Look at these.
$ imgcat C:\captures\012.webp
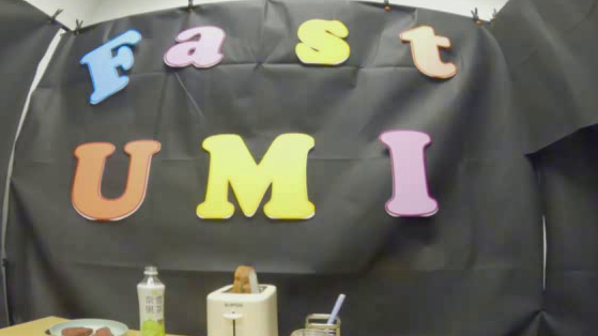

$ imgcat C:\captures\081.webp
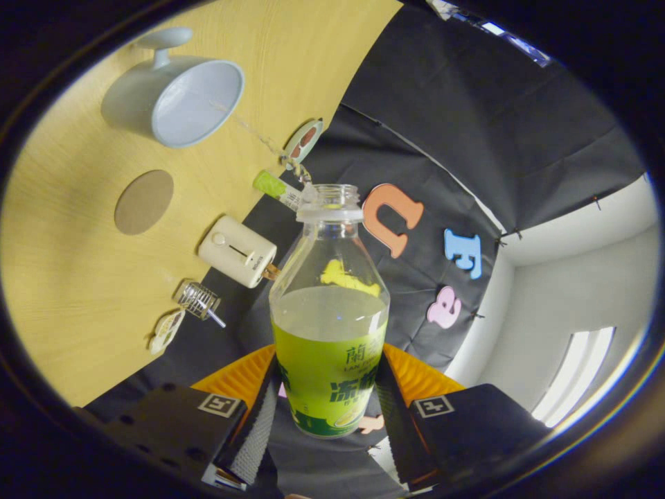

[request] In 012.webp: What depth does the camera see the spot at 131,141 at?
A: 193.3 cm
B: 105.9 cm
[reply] B: 105.9 cm
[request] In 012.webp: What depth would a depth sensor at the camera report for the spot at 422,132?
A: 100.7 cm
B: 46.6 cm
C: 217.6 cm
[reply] A: 100.7 cm
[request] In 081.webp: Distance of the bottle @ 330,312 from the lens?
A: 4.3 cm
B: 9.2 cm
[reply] B: 9.2 cm
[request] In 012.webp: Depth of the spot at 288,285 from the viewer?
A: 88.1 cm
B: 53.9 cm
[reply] A: 88.1 cm
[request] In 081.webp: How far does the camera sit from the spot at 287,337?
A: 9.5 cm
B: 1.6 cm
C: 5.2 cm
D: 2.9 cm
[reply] A: 9.5 cm
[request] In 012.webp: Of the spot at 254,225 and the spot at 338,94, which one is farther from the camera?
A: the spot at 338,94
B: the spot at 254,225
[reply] A: the spot at 338,94
